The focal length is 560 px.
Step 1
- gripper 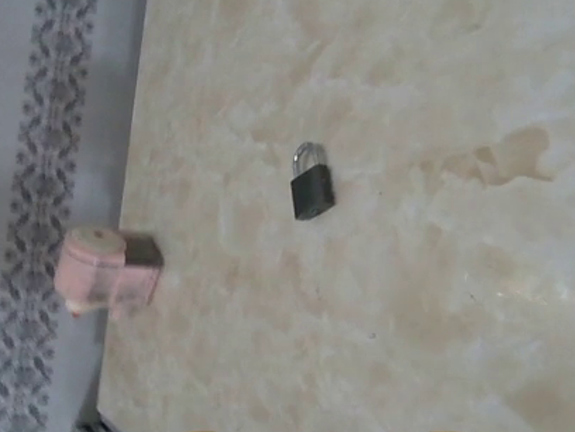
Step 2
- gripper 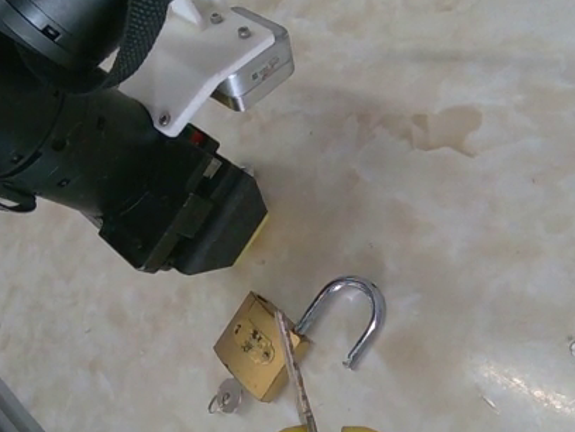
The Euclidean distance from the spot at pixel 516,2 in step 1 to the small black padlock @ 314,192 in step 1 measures 16.1 cm.
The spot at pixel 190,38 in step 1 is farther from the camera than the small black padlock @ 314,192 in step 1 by 20.9 cm.
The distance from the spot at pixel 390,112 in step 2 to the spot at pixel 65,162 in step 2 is 17.4 cm.
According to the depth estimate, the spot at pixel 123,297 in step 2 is 39.6 cm from the camera.
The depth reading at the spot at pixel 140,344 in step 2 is 36.7 cm.
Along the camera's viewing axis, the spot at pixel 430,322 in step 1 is 28.8 cm out.
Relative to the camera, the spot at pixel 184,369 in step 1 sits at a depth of 50.0 cm.
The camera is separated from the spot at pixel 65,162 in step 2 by 21.9 cm.
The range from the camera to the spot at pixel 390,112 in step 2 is 31.0 cm.
